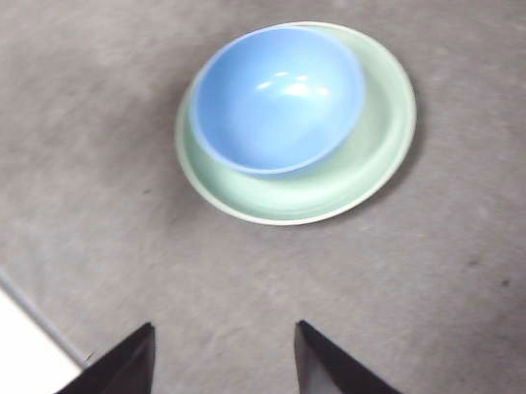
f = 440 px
**right shift needed to reach the blue bowl at column 276, row 101?
a: No
b: Yes**
b

**Give the lateral move that would center the gripper on the green plate at column 313, row 194.
a: right: 8 centimeters
b: left: 8 centimeters**
a

**How much more must the gripper move forward for its fingers to be level with the blue bowl at column 276, row 101?
a: 32 centimeters
b: 16 centimeters**
a

**What's the approach-axis offset to the green plate at column 313, row 194 from the fingertips?
a: 25 centimeters
b: 17 centimeters
c: 53 centimeters
d: 36 centimeters**
a

